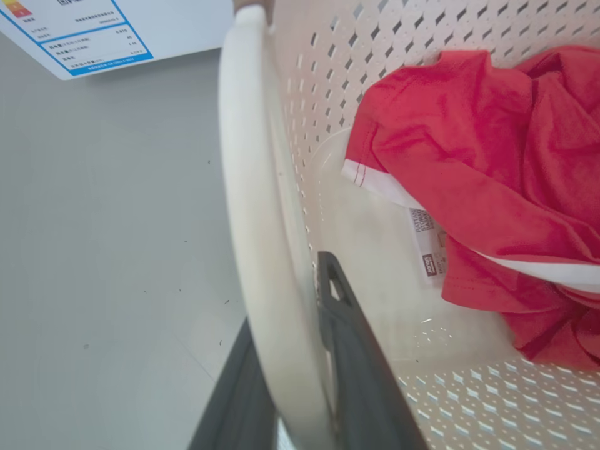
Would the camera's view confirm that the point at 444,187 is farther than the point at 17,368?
No

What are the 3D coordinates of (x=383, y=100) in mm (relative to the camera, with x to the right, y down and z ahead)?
(52, -79, 189)

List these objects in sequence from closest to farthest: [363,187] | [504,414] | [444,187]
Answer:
[504,414], [444,187], [363,187]

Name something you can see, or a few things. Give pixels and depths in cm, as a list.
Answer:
- blue-edged label [98, 31]: 22.5 cm

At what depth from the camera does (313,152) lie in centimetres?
20.8

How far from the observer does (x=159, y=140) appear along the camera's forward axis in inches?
9.73

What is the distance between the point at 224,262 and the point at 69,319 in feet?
0.408

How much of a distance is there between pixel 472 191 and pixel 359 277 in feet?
0.295

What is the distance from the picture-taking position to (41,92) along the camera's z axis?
25.8 cm

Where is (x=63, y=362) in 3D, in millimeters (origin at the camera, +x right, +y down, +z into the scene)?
(-175, 102, 229)

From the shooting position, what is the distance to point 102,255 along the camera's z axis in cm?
23.8

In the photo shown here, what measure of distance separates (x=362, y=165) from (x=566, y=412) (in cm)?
17.4

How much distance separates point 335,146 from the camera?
22.1 cm

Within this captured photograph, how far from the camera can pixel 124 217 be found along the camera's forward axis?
24.1 cm

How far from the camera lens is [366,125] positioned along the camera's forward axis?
20.3cm

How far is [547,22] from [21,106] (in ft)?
1.290

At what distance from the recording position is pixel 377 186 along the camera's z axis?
21.7cm

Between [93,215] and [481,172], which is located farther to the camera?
[93,215]
